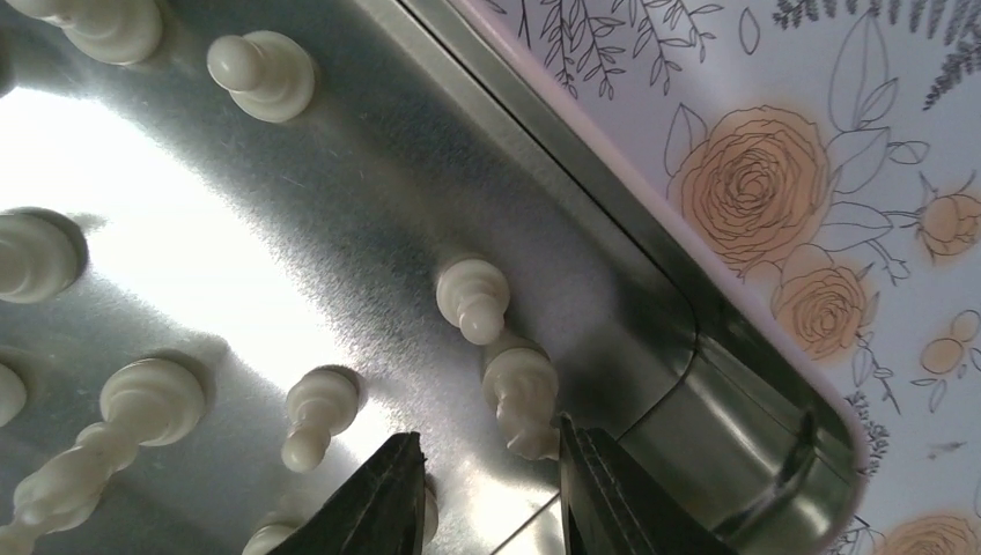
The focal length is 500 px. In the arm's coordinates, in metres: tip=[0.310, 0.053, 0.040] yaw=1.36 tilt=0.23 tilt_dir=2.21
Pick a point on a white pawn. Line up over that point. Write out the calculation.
White pawn: pixel (260, 66)
Going straight down, the gripper lands at: (494, 423)
Gap right in the picture ≈ -0.037 m
Gap up in the picture ≈ 0.071 m
Picture right, in the arm's axes = (cos(yaw), sin(yaw)) = (cos(1.36), sin(1.36)) = (0.209, 0.978)
Picture up, in the arm's axes = (-sin(yaw), cos(yaw)) = (-0.978, 0.209)
Move = gap right · picture right + gap up · picture up = -0.037 · (0.209, 0.978) + 0.071 · (-0.978, 0.209) = (-0.077, -0.021) m
Goal = tip + move = (0.310, 0.053) + (-0.077, -0.021) = (0.233, 0.032) m
Distance to move = √((-0.077)² + (-0.021)²) = 0.080 m
Lined up to begin with (within 0.02 m)? 0.080 ≥ 0.02, so no
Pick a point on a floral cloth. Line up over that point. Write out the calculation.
Floral cloth: pixel (788, 109)
Going straight down, the gripper lands at: (494, 423)
Gap right in the picture ≈ 0.073 m
Gap up in the picture ≈ 0.065 m
Picture right, in the arm's axes = (cos(yaw), sin(yaw)) = (cos(1.36), sin(1.36)) = (0.209, 0.978)
Picture up, in the arm's axes = (-sin(yaw), cos(yaw)) = (-0.978, 0.209)
Move = gap right · picture right + gap up · picture up = 0.073 · (0.209, 0.978) + 0.065 · (-0.978, 0.209) = (-0.048, 0.085) m
Goal = tip + move = (0.310, 0.053) + (-0.048, 0.085) = (0.262, 0.138) m
Distance to move = √((-0.048)² + 0.085²) = 0.098 m
Lined up to begin with (within 0.02 m)? 0.098 ≥ 0.02, so no
